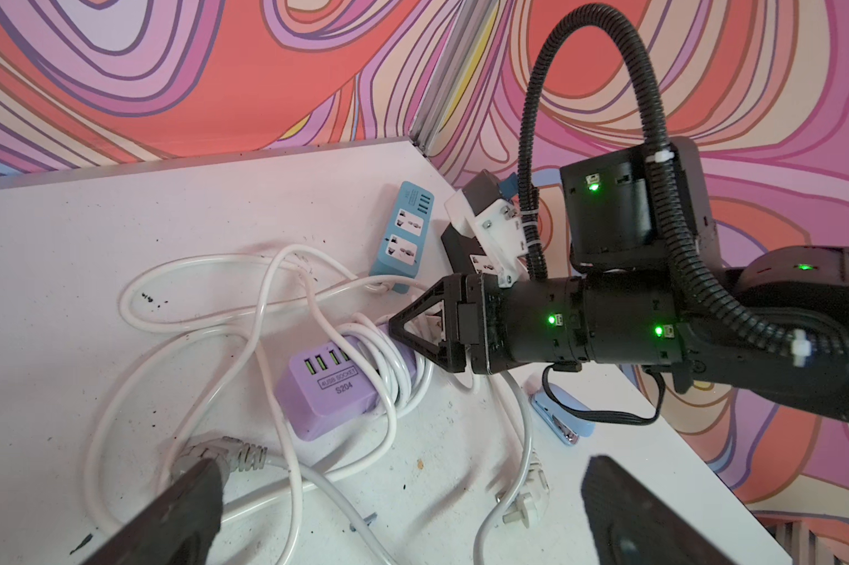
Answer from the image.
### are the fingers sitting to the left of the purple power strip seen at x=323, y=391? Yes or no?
no

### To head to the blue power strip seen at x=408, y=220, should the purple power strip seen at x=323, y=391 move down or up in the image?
up

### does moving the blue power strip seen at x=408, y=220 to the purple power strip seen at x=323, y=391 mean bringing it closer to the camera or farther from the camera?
closer

